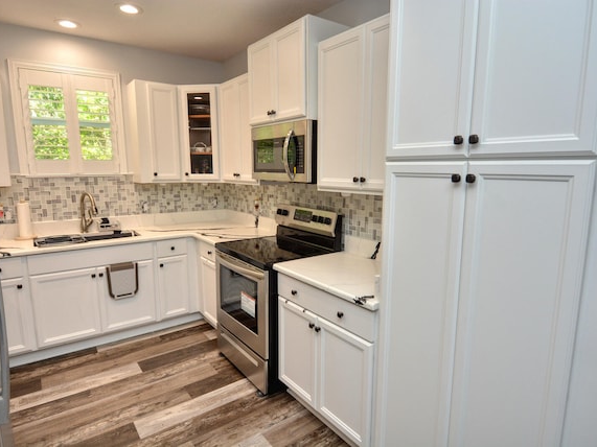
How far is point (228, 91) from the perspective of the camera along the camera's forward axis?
329 cm

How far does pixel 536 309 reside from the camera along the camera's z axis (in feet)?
3.62

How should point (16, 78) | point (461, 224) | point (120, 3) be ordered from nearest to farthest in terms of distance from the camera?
point (461, 224) < point (120, 3) < point (16, 78)

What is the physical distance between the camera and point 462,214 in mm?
1262

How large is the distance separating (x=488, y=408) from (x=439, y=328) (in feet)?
0.98

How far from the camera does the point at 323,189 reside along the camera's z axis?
91.0 inches

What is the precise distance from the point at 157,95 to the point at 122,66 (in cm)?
45

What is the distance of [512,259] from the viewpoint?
45.1 inches

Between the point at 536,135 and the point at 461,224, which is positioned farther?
the point at 461,224

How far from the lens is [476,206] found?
1223 millimetres

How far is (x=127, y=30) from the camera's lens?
9.94 feet

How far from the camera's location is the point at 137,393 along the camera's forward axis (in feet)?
8.08

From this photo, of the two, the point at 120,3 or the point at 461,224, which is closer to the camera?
the point at 461,224

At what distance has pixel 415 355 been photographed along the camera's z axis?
1.47 m

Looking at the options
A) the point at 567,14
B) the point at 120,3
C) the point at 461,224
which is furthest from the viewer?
the point at 120,3

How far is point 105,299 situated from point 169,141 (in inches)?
59.8

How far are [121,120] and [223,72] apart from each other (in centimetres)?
119

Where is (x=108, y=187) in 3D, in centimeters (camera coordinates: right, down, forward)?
(-180, -34, 348)

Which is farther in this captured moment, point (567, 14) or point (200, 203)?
point (200, 203)

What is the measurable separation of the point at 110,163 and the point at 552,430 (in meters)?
3.66

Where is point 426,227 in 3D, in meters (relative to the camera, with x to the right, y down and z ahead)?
(0.49, 0.01, 1.38)

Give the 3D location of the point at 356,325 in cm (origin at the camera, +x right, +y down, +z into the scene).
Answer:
(28, 49, 174)

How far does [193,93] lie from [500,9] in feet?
9.54
